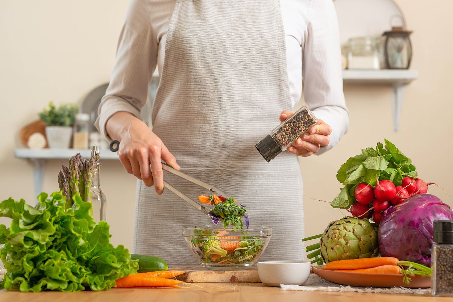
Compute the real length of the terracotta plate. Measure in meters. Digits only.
0.19
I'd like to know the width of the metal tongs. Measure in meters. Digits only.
0.04
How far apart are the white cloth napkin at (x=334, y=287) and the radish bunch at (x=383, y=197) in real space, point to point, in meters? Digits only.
0.19
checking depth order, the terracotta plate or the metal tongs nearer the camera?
terracotta plate
